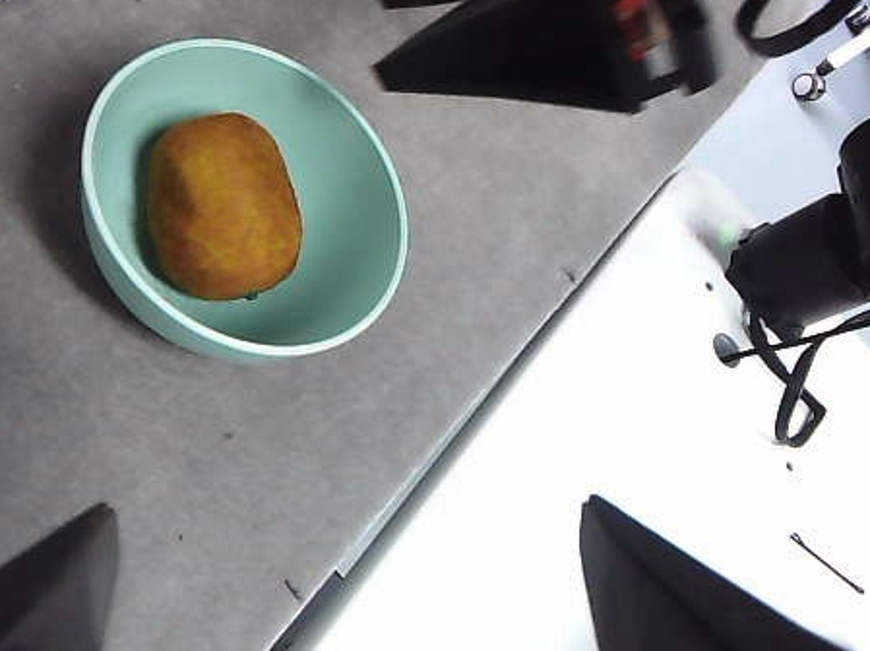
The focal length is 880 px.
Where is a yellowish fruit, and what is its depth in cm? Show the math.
Pixel: (223, 204)
Opposite edges: (209, 114), (235, 298)
Span in the image = sqrt((235 - 209)^2 + (298 - 114)^2) = 186 px
True span: about 6.8 cm
Distance from the camera = focal length * true span / span in the image = 880 * 6.8 / 186 = 32.2 cm
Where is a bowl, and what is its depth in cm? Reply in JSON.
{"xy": [367, 262], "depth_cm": 33.8}
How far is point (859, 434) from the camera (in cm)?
51.7
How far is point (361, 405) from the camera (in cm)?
35.9
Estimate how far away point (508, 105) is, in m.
0.467
